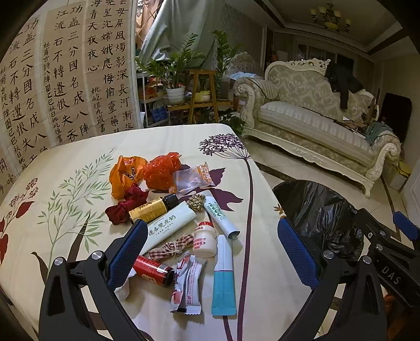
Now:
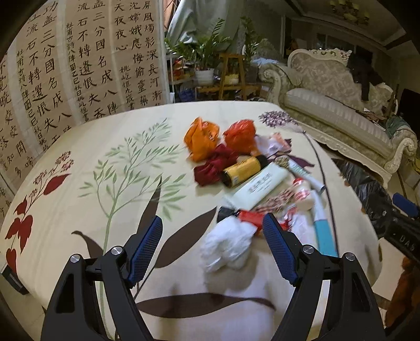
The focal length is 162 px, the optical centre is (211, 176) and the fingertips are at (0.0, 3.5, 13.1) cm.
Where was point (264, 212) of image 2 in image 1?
[154, 257]
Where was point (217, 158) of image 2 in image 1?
[130, 197]
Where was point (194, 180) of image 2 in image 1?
[109, 219]
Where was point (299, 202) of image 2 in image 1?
[194, 251]
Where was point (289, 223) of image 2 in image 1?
[176, 272]
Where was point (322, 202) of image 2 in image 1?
[233, 248]
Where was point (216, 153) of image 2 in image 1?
[129, 193]
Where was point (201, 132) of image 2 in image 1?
[118, 172]
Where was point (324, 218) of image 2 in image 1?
[228, 268]
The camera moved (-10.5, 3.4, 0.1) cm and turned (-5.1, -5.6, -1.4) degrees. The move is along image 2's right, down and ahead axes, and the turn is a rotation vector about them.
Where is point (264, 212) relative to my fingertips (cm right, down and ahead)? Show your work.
Same point in image 1: (154, 257)
Lens distortion: too large to triangulate
Estimated depth ≈ 16.5 cm
Right of the camera ≈ 5.7 cm
Down from the camera ≈ 3.9 cm
From the fingertips = (right, down, depth) − fingertips = (5.7, 3.9, 16.5) − (0.0, 3.5, 13.1) = (5.7, 0.4, 3.4) cm
Is that point where the fingertips would close? no
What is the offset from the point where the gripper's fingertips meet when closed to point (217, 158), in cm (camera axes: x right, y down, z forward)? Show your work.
Same point in image 1: (130, 197)
Lens distortion: too large to triangulate
Estimated depth ≈ 22.0 cm
Right of the camera = (x − centre x) × depth ÷ focal length = (217 − 211) × 22.0 ÷ 162 = 0.8 cm
Down from the camera = (y − centre y) × depth ÷ focal length = (158 − 176) × 22.0 ÷ 162 = -2.4 cm
From the fingertips = (right, down, depth) − fingertips = (0.8, -2.4, 22.0) − (0.0, 3.5, 13.1) = (0.8, -5.9, 8.9) cm
Is that point where the fingertips would close? no
